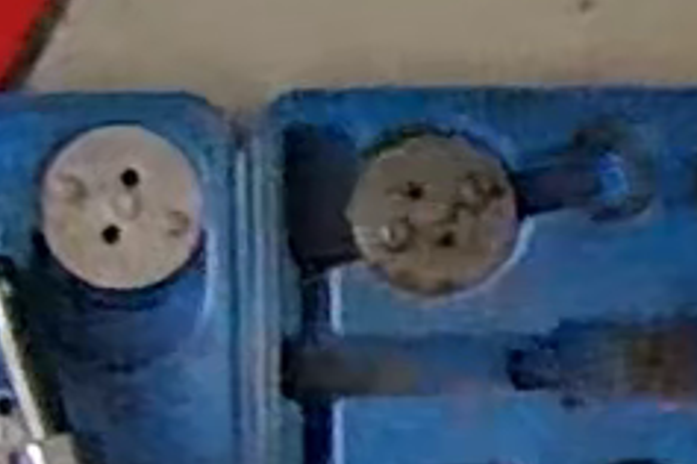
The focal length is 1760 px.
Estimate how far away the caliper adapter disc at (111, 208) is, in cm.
57.2
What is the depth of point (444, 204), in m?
0.571
